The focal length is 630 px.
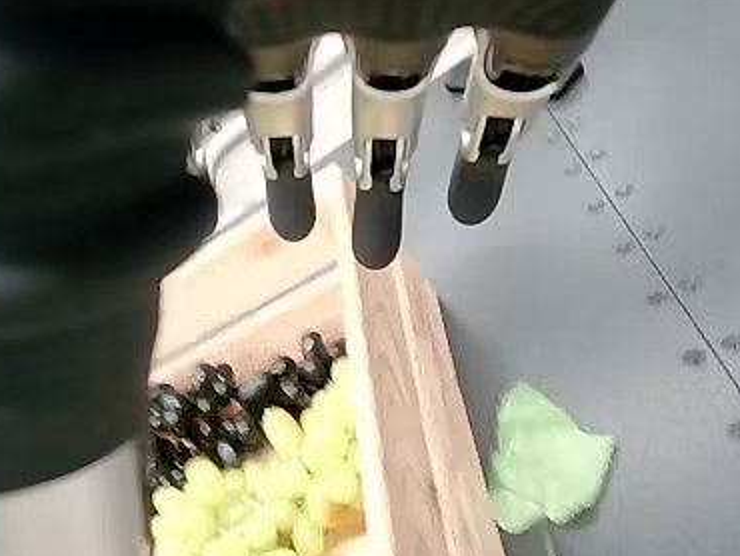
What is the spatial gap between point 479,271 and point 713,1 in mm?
271

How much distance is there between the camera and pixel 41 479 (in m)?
0.062

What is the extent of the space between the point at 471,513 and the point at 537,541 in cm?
4.5

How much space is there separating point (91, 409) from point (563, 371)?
0.371 m

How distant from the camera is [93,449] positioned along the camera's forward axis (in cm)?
6.5

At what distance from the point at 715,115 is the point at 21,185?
19.76 inches

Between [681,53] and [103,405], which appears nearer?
[103,405]

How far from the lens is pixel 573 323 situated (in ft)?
1.379

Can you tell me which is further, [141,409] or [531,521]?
[531,521]

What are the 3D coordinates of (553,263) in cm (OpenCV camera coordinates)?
(12.4, -0.8, 46.0)

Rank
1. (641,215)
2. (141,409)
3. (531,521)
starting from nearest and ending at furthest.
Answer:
(141,409) < (531,521) < (641,215)

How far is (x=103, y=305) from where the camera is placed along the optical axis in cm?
5.8

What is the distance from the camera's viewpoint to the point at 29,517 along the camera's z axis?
0.207 feet

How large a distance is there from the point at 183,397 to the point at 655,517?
0.324 metres

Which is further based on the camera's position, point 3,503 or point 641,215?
point 641,215

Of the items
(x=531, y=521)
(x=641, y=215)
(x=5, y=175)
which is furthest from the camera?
(x=641, y=215)

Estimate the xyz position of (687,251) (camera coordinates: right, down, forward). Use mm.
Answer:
(188, -13, 413)

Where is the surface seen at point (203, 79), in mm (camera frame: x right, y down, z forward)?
(-15, -17, 58)

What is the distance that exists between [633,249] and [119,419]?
416 mm

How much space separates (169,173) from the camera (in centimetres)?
6.1

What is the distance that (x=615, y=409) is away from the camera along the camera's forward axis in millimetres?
368

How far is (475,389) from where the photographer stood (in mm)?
422

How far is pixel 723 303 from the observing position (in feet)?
1.242
